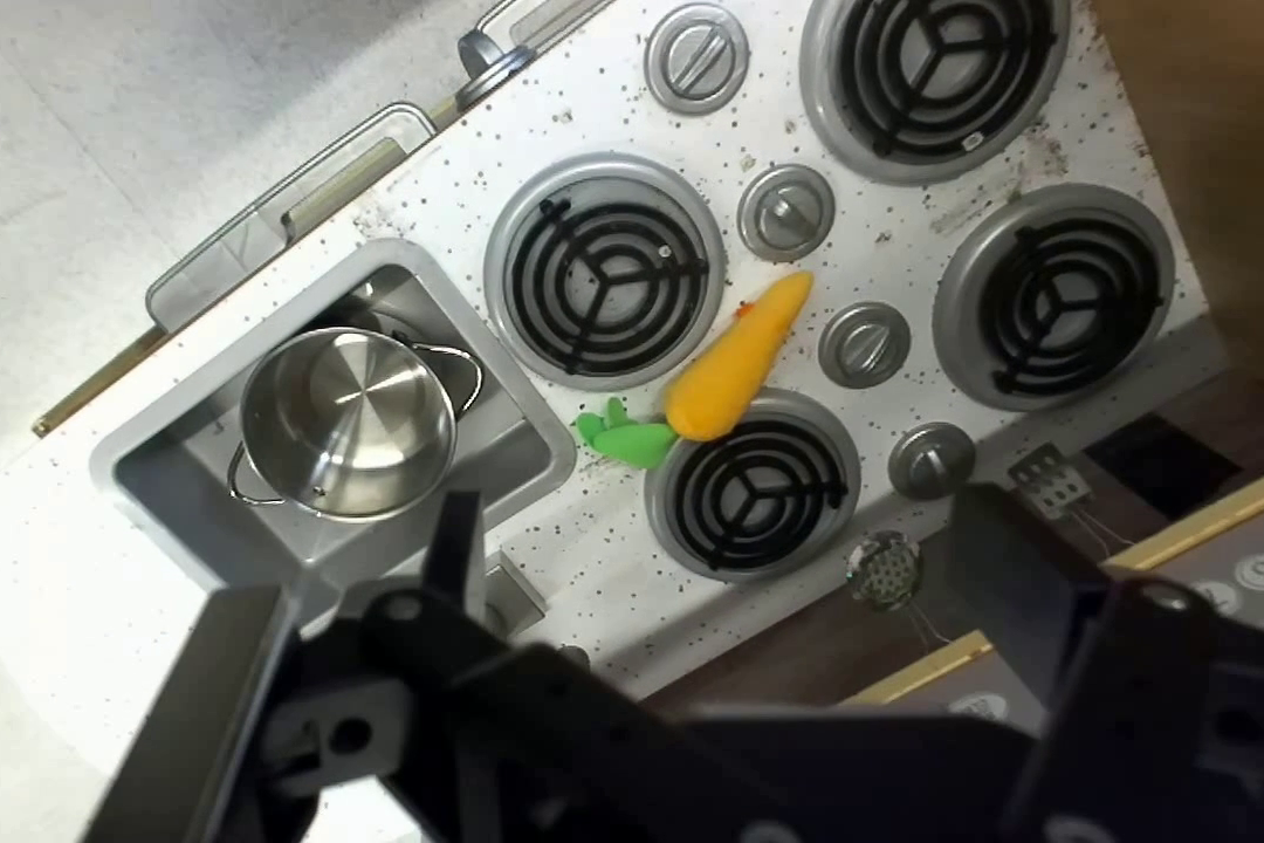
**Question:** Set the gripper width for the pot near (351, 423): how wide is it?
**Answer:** Approximately 128 millimeters.

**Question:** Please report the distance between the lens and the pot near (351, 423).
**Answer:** Approximately 533 millimeters.

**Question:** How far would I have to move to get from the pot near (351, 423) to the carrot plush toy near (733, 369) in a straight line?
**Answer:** Approximately 235 millimeters.

